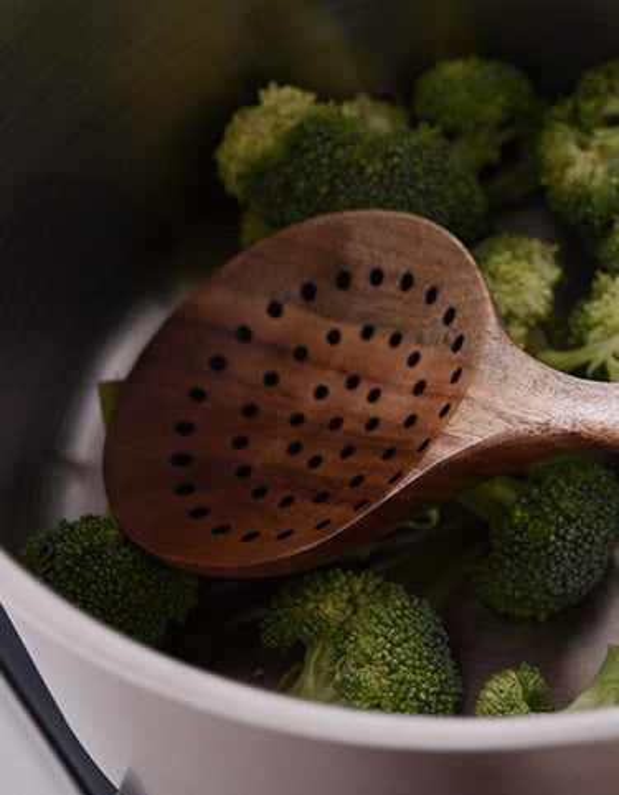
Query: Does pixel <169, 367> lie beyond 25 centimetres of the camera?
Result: yep
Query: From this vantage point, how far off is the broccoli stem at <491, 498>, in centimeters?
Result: 34.9 centimetres
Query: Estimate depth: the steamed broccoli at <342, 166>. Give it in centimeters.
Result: 35.8 centimetres
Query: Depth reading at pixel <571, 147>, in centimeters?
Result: 36.3 centimetres
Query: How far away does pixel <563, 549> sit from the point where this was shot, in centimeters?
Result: 33.5 centimetres
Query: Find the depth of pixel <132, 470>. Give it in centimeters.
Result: 33.8 centimetres
